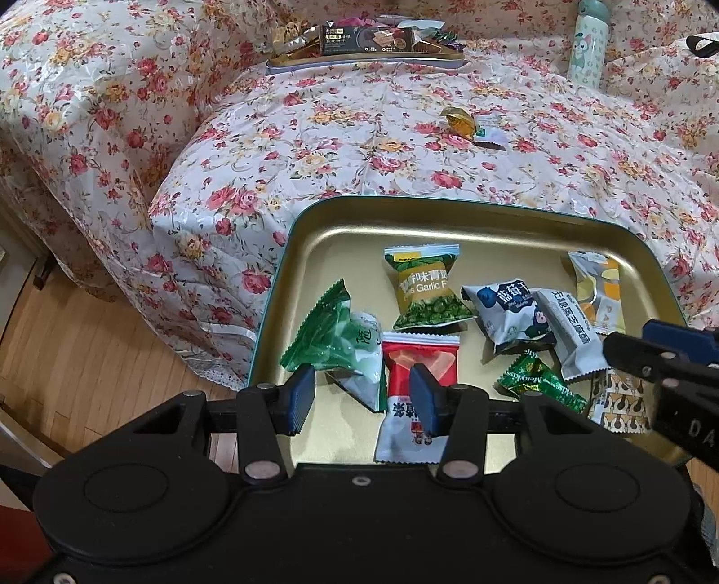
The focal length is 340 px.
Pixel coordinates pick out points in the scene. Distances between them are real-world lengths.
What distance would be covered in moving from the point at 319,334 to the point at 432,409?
3.93 inches

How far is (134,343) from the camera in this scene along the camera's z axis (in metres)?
0.84

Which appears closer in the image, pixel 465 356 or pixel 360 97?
pixel 465 356

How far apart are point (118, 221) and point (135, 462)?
338mm

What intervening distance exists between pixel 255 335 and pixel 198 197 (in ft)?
0.52

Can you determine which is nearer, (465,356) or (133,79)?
(465,356)

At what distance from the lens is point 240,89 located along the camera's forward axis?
412 mm

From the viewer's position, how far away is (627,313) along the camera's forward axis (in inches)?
8.38

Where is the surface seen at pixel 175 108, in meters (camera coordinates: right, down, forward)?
(-0.241, -0.237, 0.333)

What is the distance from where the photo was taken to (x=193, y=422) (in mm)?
73

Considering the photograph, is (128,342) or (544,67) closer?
(544,67)

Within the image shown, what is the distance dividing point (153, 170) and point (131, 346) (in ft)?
2.41

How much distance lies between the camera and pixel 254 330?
344mm

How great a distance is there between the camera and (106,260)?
0.34m

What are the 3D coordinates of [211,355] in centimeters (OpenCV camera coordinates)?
(-25.0, 10.4, 50.8)

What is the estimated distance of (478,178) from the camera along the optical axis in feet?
0.90

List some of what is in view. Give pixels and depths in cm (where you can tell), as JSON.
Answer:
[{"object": "flowery cloth", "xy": [360, 148], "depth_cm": 30.4}, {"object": "small white packet", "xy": [492, 135], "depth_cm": 29.7}, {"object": "pale bottle", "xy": [589, 45]}, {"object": "shiny green packet", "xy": [328, 333], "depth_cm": 18.5}, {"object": "green pea packet", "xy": [427, 288], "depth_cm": 20.8}, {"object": "gold candy", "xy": [459, 121], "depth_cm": 30.0}]

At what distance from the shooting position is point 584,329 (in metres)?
0.18
